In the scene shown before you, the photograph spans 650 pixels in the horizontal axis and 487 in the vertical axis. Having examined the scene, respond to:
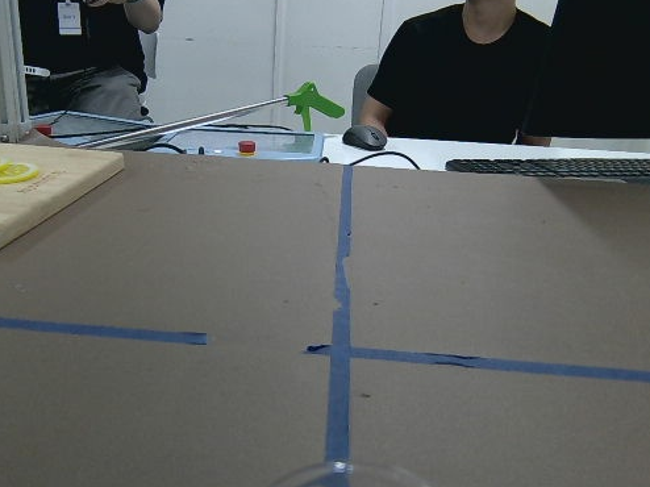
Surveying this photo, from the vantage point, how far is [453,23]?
61.81 inches

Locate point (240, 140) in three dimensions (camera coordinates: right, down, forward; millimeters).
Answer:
(-157, -191, 1113)

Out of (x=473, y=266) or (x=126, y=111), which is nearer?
(x=473, y=266)

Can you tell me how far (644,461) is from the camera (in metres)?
0.261

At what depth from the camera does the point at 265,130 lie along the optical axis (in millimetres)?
1185

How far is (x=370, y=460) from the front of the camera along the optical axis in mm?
248

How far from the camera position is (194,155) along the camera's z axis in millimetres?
689

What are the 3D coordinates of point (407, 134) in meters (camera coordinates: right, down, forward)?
(0.222, -0.294, 1.656)

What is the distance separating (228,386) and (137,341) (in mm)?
63

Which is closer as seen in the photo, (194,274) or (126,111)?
(194,274)

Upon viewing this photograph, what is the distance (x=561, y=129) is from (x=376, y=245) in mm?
388

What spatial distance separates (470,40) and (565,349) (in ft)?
4.435

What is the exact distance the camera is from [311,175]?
2.115ft

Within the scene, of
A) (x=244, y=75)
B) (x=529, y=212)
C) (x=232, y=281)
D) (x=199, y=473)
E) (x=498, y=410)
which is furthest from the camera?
(x=244, y=75)

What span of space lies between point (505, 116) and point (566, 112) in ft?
2.836

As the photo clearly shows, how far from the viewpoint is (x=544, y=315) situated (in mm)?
379

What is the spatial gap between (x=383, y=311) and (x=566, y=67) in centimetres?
47.8

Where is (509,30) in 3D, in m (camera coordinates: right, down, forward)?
(0.460, -0.530, 1.535)

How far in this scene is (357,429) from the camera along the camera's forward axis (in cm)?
26.5

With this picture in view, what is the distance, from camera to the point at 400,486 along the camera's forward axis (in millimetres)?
235

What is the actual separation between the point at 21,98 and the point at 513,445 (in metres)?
0.631

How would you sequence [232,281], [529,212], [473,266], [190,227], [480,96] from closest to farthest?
[232,281], [473,266], [190,227], [529,212], [480,96]

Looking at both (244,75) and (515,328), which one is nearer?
(515,328)
